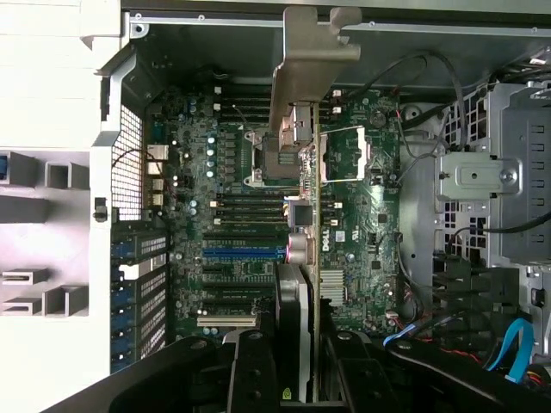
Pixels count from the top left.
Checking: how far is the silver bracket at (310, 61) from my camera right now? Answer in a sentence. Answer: From the viewpoint of this photo, the silver bracket at (310, 61) is 108 mm away.
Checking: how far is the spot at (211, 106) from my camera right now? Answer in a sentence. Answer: From the viewpoint of this photo, the spot at (211, 106) is 411 mm away.
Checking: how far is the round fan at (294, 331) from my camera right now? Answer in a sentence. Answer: From the viewpoint of this photo, the round fan at (294, 331) is 121 mm away.
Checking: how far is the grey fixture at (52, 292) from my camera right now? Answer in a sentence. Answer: From the viewpoint of this photo, the grey fixture at (52, 292) is 390 mm away.
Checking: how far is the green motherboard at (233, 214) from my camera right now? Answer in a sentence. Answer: From the viewpoint of this photo, the green motherboard at (233, 214) is 411 mm away.
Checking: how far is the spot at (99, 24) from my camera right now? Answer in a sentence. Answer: From the viewpoint of this photo, the spot at (99, 24) is 264 mm away.
